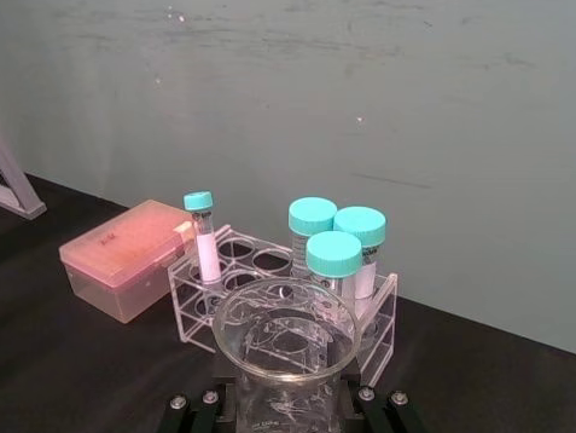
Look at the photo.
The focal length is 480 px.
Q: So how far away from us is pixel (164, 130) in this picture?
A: 92.9 cm
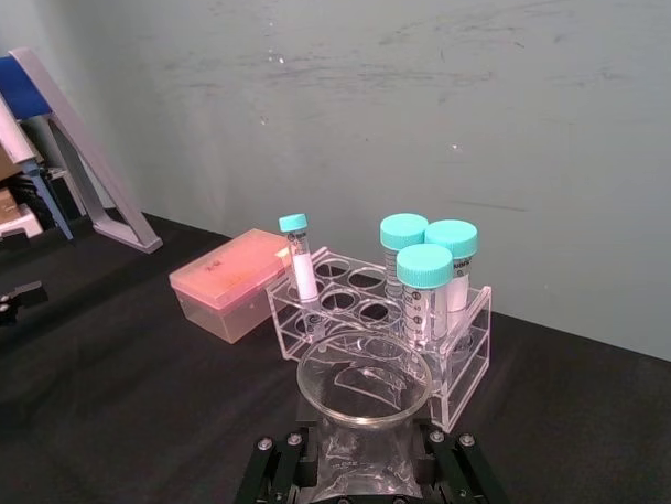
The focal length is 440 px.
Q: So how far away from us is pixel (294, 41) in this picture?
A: 73.5 cm
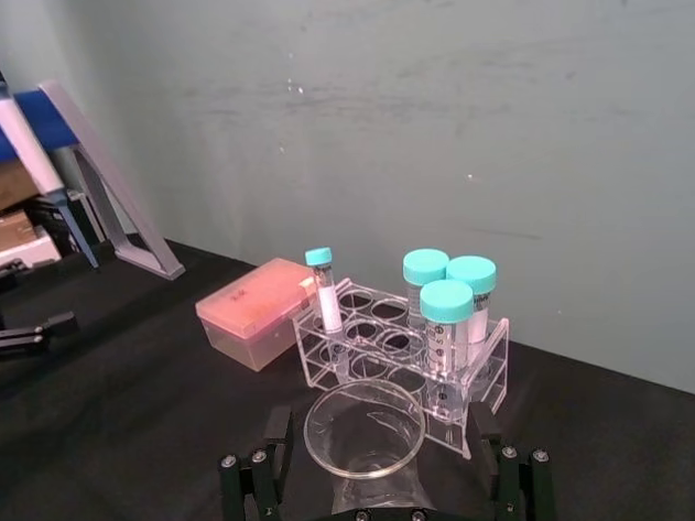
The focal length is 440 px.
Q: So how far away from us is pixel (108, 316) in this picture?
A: 55.5 cm
